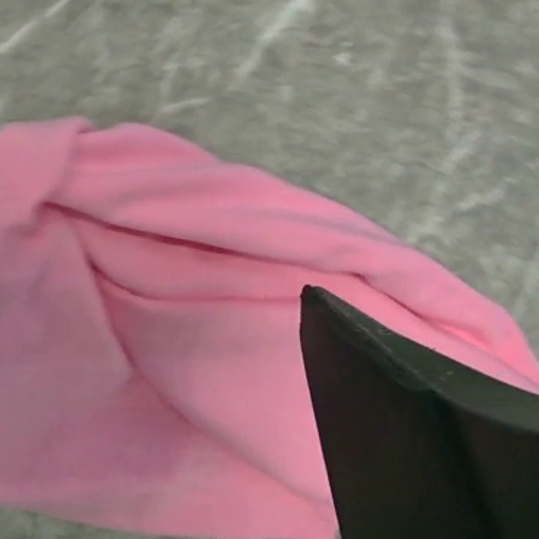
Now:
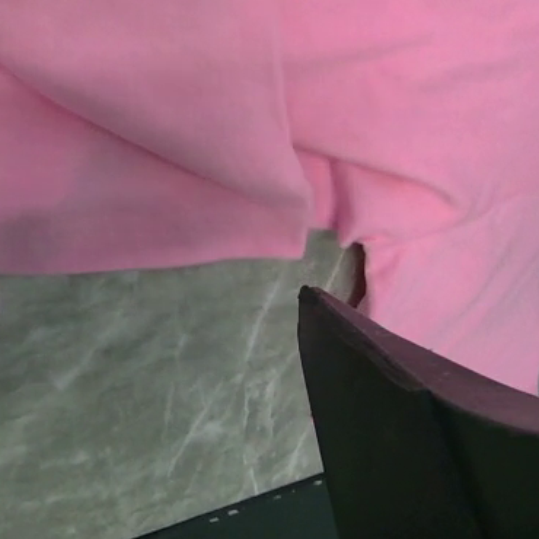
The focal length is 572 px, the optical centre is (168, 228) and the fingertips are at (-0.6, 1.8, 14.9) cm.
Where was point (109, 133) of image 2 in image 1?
[211, 438]
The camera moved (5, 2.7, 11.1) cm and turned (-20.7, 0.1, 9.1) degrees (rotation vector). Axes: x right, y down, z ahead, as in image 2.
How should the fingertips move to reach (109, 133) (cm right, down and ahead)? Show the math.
Match in image 1: (211, 438)
Lens distortion: small
With the camera's turn undone = (211, 438) rotated by (20.7, -0.1, -9.1) degrees = (222, 215)
Disparity in x = 222 - 109 = 113 px
Pixels from centre = 222 - 168 = 54 px
Depth = (focal length · move right - pixels from centre · move ahead) / disparity = (572 · 5 - 54 · 11.1) / 113 = (2860 - 599.4) / 113 = 2260.6 / 113 = 20.0 cm
Right of the camera = (x - centre x) · depth / focal length = (109 - 168) · 20.0 / 572 = -2.1 cm
Down from the camera = (y - centre y) · depth / focal length = (133 - 228) · 20.0 / 572 = -3.3 cm
From the fingertips = (right, down, depth) - fingertips = (-2.1, -3.3, 20.0) - (-0.6, 1.8, 14.9) = (-1.5, -5.1, 5.1) cm
Between the fingers? no
